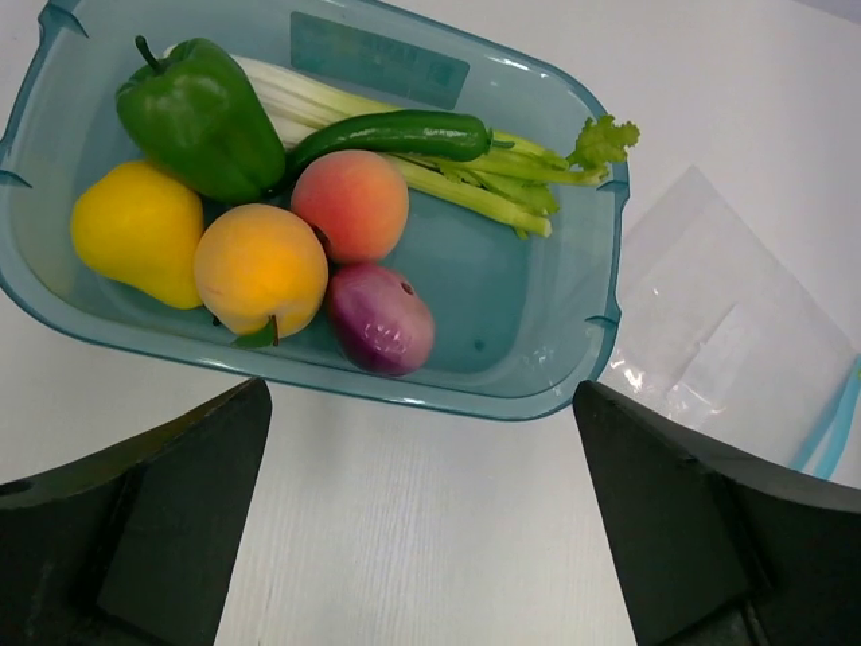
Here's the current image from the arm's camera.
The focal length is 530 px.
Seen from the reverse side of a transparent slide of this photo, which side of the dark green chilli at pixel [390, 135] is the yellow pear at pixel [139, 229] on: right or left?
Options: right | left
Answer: right
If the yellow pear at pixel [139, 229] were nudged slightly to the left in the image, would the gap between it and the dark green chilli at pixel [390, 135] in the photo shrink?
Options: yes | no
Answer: no
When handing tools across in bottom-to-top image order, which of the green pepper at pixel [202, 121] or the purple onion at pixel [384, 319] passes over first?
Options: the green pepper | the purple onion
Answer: the purple onion
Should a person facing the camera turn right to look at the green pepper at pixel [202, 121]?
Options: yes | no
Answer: yes
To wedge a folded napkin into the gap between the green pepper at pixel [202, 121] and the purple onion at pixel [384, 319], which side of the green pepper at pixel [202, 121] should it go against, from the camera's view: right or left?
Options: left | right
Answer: right
